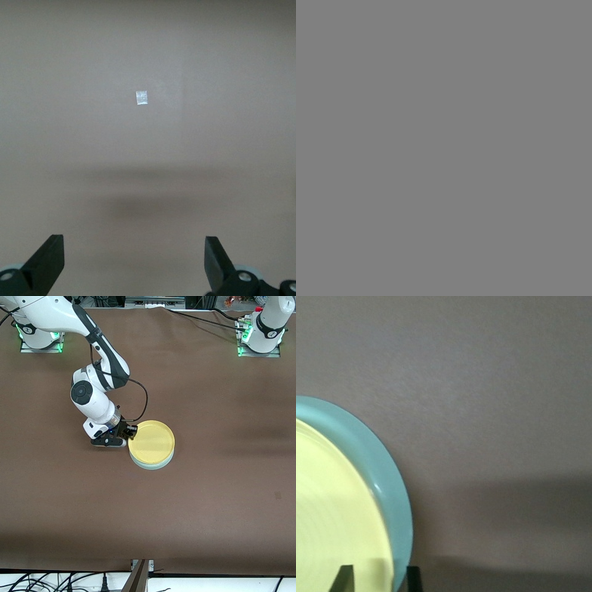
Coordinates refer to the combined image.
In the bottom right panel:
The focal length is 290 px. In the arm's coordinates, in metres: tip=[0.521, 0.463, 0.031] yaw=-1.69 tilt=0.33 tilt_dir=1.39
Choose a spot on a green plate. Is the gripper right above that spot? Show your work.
Green plate: pixel (380, 473)
Spot straight below the gripper: (386, 578)
Error right in the image ≈ -0.009 m
Error up in the image ≈ 0.060 m
Image right, in the arm's axes = (cos(yaw), sin(yaw)) = (cos(-1.69), sin(-1.69)) = (-0.119, -0.993)
Image up, in the arm's axes = (-sin(yaw), cos(yaw)) = (0.993, -0.119)
Move = error right × image right + error up × image up = -0.009 × (-0.119, -0.993) + 0.060 × (0.993, -0.119) = (0.061, 0.002) m
Target = tip + move = (0.521, 0.463) + (0.061, 0.002) = (0.582, 0.465) m
Length of the move = √(0.061² + 0.002²) = 0.061 m
Lined up (within 0.02 m)? 0.061 ≥ 0.02, so no
